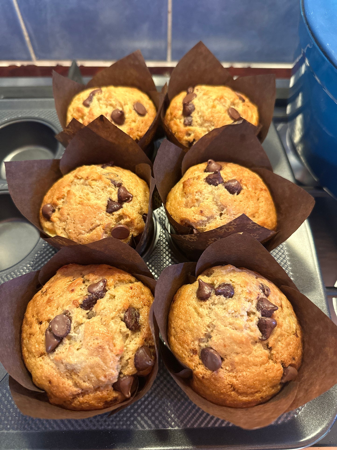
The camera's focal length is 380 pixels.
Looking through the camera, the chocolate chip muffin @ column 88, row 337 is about 197 mm away.
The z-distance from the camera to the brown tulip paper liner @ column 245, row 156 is 256 mm.
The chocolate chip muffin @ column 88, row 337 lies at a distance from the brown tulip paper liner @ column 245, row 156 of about 151 mm.
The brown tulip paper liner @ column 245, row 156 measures 102 mm across.
